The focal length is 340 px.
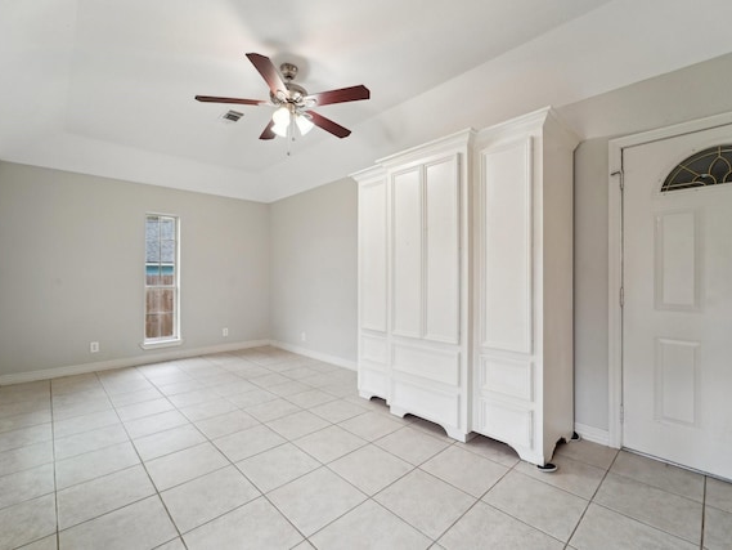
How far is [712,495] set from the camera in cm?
197

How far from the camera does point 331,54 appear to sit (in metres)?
2.67

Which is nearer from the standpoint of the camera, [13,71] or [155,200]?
[13,71]

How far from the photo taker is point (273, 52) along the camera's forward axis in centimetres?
262

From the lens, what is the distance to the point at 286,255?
5692mm

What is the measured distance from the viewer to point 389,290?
123 inches

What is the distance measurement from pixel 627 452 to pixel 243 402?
10.5 ft

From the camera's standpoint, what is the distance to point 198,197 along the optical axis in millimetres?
5256

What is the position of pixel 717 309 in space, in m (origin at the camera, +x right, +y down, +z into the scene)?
(2.18, 0.22, 2.14)

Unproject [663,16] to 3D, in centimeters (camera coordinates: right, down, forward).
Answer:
(179, -156, 207)

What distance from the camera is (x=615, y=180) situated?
2.50 m

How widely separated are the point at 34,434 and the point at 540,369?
3.84 metres

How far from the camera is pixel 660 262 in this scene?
235cm

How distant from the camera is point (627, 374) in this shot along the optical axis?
97.1 inches

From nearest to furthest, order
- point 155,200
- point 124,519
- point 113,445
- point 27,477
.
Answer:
point 124,519 → point 27,477 → point 113,445 → point 155,200

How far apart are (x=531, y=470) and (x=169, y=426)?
279 centimetres

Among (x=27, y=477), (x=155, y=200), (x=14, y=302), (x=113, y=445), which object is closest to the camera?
(x=27, y=477)

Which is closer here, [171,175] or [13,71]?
[13,71]

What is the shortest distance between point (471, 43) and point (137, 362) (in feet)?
17.6

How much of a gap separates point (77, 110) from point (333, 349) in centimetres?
392

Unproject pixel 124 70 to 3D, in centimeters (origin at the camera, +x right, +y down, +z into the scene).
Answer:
(-202, -171, 281)

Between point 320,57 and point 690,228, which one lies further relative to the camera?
point 320,57

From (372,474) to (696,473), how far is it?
206cm
